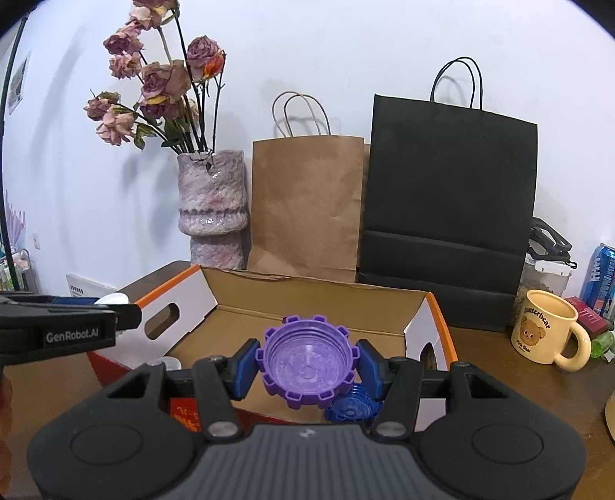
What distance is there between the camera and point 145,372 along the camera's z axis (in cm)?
7.8

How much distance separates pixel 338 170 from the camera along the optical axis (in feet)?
1.41

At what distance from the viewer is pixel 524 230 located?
31.8cm

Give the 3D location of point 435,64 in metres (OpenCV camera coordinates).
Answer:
(0.221, -0.372, 0.356)

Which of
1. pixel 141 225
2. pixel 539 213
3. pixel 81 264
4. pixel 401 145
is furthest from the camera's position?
pixel 81 264

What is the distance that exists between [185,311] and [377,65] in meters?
0.51

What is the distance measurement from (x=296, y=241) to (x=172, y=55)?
56.2 cm

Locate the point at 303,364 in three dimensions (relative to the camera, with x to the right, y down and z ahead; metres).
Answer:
(-0.003, 0.043, 0.138)

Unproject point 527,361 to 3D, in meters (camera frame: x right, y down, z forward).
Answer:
(0.308, 0.118, 0.302)

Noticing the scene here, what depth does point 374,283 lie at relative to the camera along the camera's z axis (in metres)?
0.42

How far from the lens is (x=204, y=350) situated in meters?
0.33

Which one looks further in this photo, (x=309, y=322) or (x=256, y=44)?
(x=256, y=44)

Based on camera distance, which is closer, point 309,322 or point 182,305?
point 309,322

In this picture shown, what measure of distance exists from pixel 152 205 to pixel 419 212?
2.059 ft

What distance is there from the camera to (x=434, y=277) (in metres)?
0.39

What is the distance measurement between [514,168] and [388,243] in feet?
0.73

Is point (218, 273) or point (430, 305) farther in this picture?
point (218, 273)

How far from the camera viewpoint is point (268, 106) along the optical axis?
0.47m

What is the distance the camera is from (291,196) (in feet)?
1.53

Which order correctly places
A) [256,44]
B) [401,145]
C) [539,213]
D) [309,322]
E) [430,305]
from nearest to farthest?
1. [309,322]
2. [430,305]
3. [401,145]
4. [539,213]
5. [256,44]

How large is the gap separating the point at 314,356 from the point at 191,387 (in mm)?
69

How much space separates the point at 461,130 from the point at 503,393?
37.4 centimetres

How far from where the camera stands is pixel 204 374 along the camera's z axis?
0.09m
